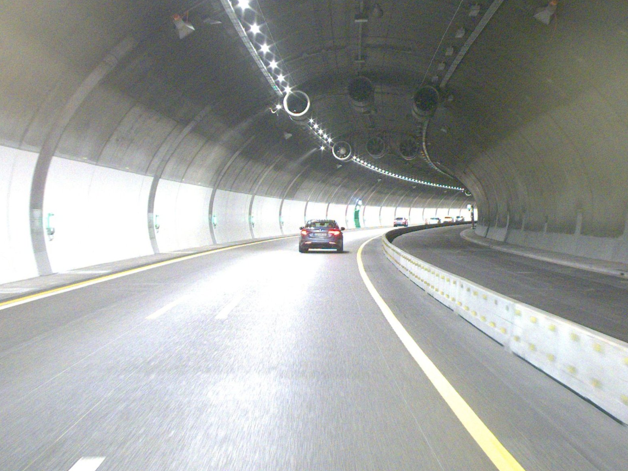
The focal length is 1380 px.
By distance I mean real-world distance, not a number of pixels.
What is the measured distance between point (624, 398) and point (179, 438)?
335 centimetres

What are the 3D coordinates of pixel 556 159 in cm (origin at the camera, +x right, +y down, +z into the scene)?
(1059, -330, 6022)

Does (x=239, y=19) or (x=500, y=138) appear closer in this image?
(x=239, y=19)

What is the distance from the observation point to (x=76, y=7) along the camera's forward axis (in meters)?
27.3

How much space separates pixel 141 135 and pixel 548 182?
90.7ft

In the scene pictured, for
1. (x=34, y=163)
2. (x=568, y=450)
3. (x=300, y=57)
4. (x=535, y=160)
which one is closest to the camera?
(x=568, y=450)

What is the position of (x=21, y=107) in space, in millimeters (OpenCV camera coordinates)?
(-6122, -2666, 28843)

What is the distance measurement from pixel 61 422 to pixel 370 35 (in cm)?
4214

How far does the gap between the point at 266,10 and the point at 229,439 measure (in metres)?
32.1

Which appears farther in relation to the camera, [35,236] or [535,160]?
[535,160]

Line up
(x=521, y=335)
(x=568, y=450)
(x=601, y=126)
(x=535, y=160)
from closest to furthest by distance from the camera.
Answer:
1. (x=568, y=450)
2. (x=521, y=335)
3. (x=601, y=126)
4. (x=535, y=160)

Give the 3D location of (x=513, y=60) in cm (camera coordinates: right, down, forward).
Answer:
(698, -609, 4817)

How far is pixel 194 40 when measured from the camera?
3919 centimetres

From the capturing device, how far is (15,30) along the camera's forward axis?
25129mm

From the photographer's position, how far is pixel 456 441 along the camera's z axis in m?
9.33

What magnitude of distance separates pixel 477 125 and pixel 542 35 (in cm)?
3543

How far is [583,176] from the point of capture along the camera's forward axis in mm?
55212

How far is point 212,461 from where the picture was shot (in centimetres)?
859

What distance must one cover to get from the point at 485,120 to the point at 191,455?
63.4 m

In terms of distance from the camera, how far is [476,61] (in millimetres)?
52826

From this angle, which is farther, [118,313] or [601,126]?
[601,126]

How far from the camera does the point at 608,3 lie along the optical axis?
33.1 metres

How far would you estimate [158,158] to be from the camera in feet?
165
